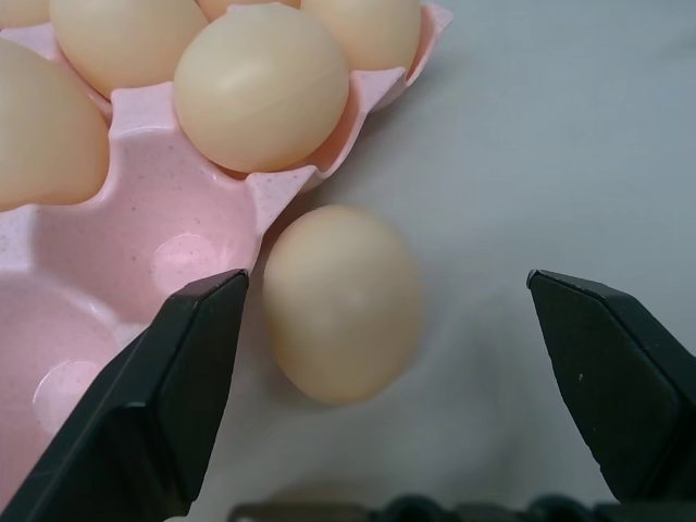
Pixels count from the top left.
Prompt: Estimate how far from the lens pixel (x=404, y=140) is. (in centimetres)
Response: approximately 15.6 cm

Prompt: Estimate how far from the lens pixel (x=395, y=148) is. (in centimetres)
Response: approximately 15.5 cm

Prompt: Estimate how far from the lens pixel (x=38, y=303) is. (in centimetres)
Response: approximately 9.6 cm

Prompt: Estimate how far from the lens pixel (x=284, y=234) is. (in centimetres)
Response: approximately 10.8 cm

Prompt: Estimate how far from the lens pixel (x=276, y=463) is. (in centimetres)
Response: approximately 10.7 cm

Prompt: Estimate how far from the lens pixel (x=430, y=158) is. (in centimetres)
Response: approximately 15.3 cm

